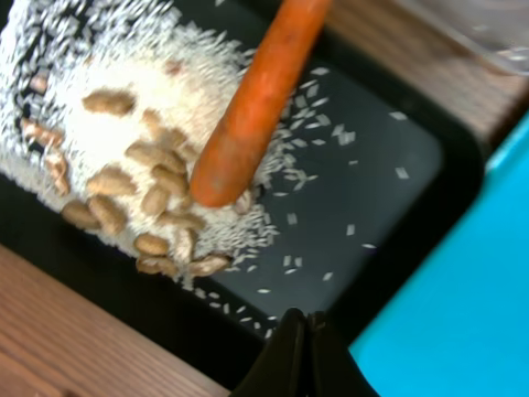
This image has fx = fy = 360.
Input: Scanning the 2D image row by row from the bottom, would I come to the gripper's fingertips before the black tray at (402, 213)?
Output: Yes
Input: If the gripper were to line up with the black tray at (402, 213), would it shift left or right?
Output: Right
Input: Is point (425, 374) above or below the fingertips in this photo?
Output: Below
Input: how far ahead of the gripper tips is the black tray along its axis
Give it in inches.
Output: 4.1 inches
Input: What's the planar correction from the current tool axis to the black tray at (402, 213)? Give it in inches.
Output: Right by 2.1 inches, down by 0.9 inches
